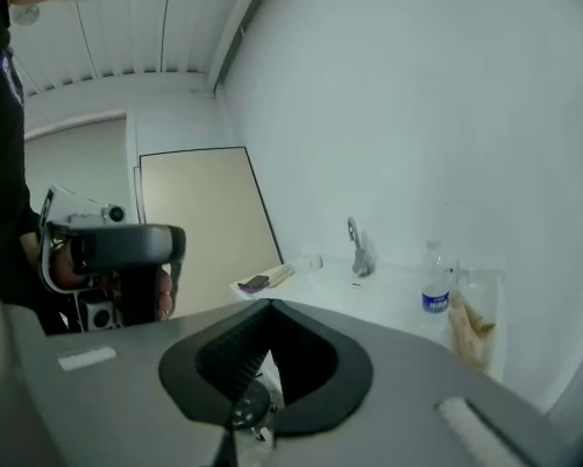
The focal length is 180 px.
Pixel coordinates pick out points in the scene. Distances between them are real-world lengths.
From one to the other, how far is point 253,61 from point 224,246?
59.89 inches

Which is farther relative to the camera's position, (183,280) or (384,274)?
(183,280)

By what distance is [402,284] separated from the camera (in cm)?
60.0

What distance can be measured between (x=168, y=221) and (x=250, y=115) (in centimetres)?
106.7

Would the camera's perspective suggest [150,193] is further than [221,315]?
Yes

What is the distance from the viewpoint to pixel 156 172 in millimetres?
1060

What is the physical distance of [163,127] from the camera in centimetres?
130.3

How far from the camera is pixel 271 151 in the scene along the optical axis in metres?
1.159

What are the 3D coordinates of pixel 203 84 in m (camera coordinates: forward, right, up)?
(1.475, -1.015, 1.726)

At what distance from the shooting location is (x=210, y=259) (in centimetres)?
117.8

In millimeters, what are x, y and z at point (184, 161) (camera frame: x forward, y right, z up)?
(1184, -854, 566)

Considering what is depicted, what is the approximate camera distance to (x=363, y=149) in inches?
25.62

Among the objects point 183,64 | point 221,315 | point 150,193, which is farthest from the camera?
point 183,64

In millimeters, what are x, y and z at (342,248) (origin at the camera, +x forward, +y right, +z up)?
(893, 262, -79)

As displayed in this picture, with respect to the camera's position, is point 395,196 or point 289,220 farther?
point 289,220

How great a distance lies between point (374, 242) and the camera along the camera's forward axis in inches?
28.99

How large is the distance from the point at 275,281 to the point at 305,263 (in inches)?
8.46

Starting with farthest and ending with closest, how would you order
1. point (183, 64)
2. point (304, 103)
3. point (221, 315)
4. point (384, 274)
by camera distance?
point (183, 64)
point (304, 103)
point (384, 274)
point (221, 315)

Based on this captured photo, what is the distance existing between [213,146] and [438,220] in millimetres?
1842

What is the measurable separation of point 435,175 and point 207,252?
4.330ft

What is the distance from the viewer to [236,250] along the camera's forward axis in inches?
50.34

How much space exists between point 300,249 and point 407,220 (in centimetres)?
71.3

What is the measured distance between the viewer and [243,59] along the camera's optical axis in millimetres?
1098
